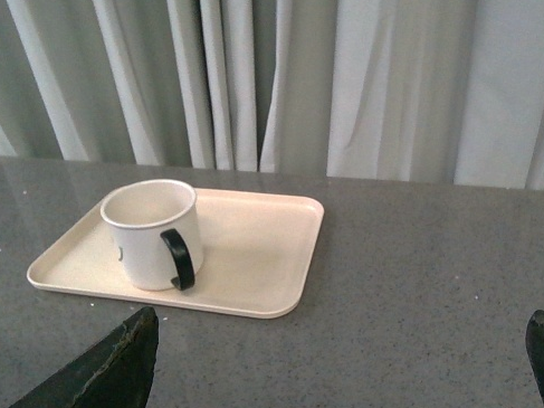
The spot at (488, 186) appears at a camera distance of 62.3cm.
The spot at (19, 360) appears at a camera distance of 40.5cm.
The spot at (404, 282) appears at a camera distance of 46.2cm.
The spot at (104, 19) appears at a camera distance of 62.8cm.
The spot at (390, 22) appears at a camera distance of 52.1cm.
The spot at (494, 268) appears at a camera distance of 47.1cm.
